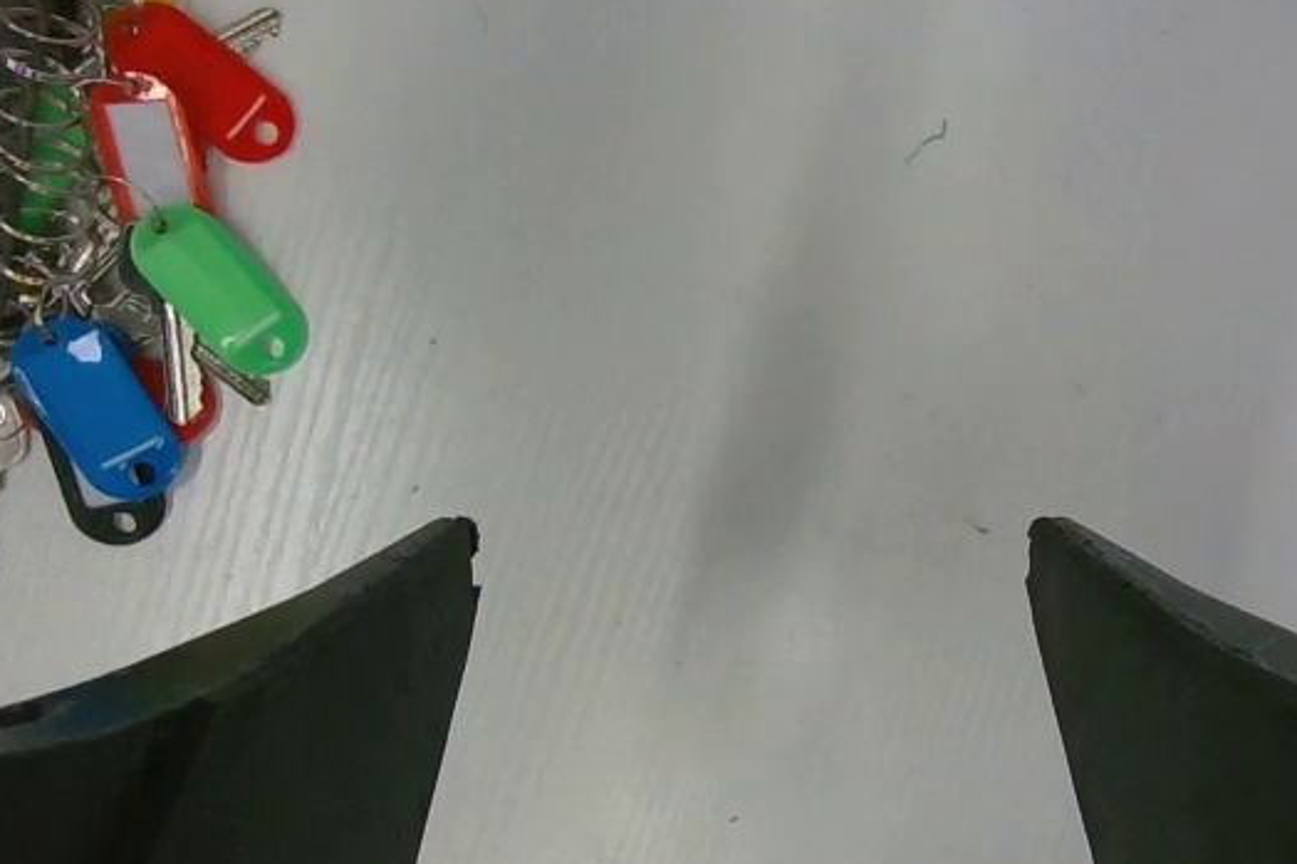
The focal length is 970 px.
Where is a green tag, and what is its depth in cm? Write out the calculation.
Pixel: (189, 256)
Opposite edges: (188, 320), (256, 255)
Apparent span = √((256 − 188)² + (320 − 255)²) = 94 px
Real span ≈ 2.3 cm
Distance = focal length × real span / apparent span = 970 × 2.3 / 94 = 23.7 cm
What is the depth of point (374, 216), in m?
0.254
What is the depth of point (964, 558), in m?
0.277
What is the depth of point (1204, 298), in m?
0.283
